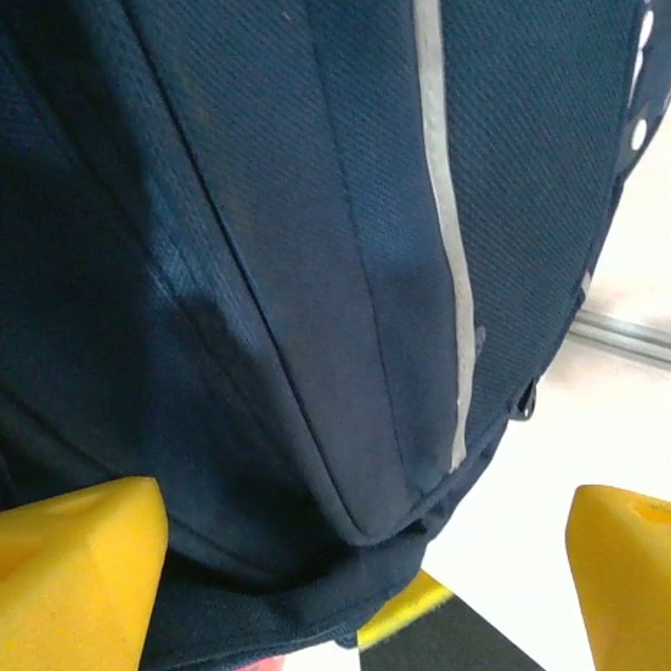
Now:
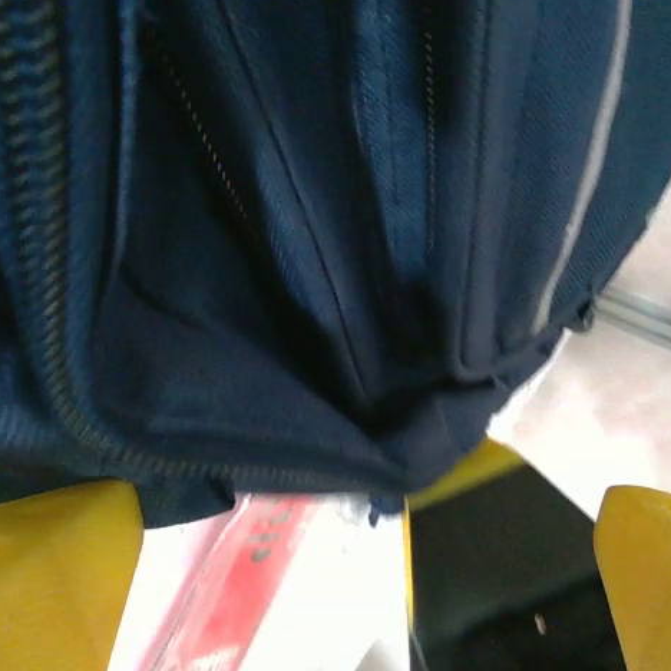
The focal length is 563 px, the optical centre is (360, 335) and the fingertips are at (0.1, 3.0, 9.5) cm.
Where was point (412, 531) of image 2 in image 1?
[362, 667]
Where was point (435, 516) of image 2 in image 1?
[378, 654]
